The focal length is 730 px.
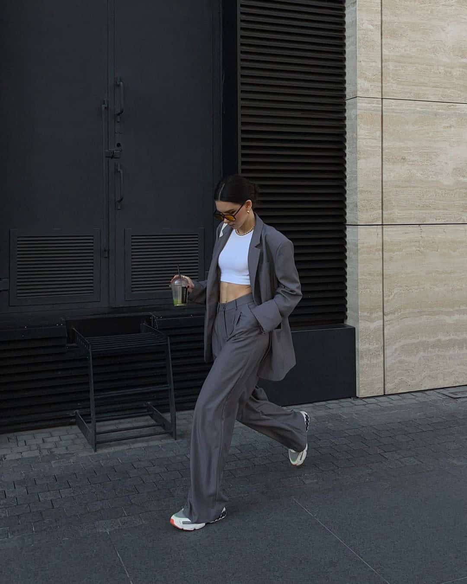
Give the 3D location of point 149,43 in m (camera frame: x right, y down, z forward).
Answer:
(-0.77, -2.28, 6.67)

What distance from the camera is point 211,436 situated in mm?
4148

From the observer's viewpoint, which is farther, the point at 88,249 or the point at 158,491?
the point at 88,249

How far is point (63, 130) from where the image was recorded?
6.43 meters

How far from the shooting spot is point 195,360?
21.5 ft

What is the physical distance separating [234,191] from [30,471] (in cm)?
244

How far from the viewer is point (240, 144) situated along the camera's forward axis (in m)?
6.57

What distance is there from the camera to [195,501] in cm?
413

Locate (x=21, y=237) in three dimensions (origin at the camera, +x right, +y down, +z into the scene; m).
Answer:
(-1.83, -0.47, 6.31)

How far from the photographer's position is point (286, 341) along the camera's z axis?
183 inches

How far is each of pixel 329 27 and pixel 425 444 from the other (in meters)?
3.97

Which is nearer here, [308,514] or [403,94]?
[308,514]

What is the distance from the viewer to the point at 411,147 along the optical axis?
282 inches

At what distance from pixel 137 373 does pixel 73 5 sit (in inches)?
129

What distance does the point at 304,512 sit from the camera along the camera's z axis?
4367 millimetres

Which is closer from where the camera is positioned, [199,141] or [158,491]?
[158,491]

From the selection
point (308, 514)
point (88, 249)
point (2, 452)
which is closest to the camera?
point (308, 514)

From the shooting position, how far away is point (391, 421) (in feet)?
20.8

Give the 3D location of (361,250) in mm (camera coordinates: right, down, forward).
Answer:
(1228, -395, 6973)

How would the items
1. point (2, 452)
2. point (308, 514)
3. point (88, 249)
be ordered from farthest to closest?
point (88, 249) → point (2, 452) → point (308, 514)

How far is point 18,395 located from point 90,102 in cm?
264

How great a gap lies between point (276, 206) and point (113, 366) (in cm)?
209

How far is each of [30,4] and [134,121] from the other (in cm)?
131
